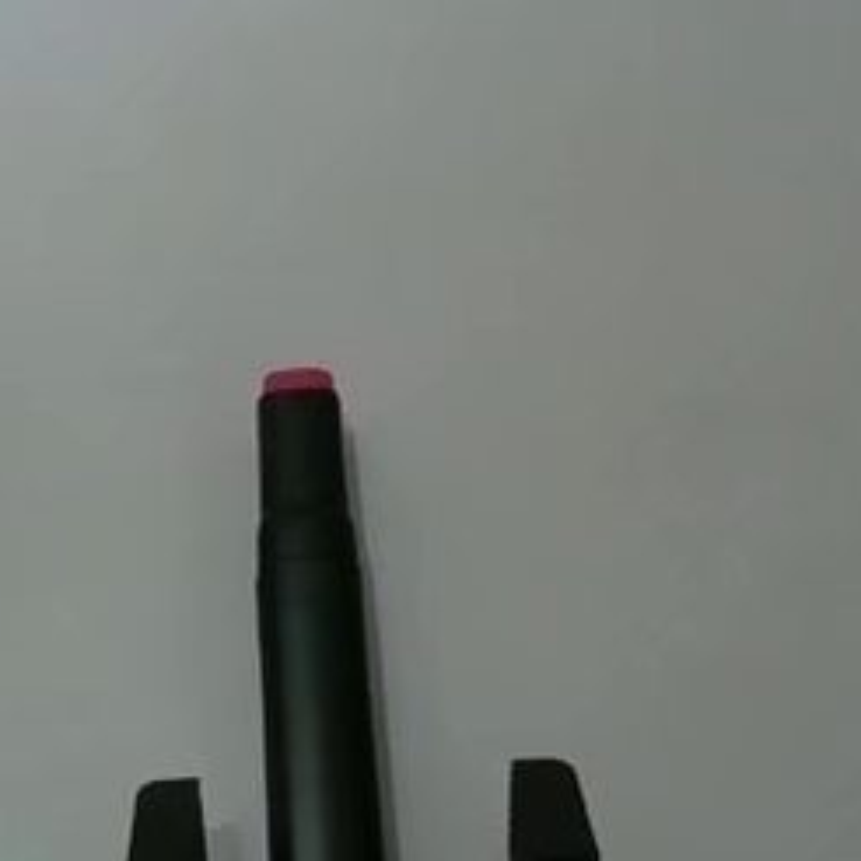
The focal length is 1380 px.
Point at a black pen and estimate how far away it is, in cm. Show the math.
Pixel: (327, 845)
Edge pixels: (266, 742), (371, 735)
Apparent size = sqrt((371 - 266)**2 + (742 - 735)**2) = 105 px
True size ~ 1.5 cm
Distance from the camera = focal length * true size / apparent size = 1380 * 1.5 / 105 = 19.7 cm
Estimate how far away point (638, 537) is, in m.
0.236
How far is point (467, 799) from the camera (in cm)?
21.1
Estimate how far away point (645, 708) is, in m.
0.218
